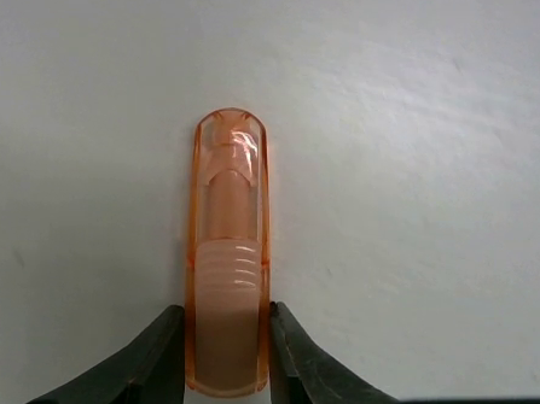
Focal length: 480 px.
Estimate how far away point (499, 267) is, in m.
0.153
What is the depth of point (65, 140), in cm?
14.1
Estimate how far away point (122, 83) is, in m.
0.139
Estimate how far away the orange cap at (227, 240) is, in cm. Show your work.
Actual span: about 8.5 cm
Endpoints: (227, 109), (227, 397)
Span in the image = 397 - 109 = 288 px
Distance from the camera = focal length * actual span / span in the image = 480 * 8.5 / 288 = 14.2 cm
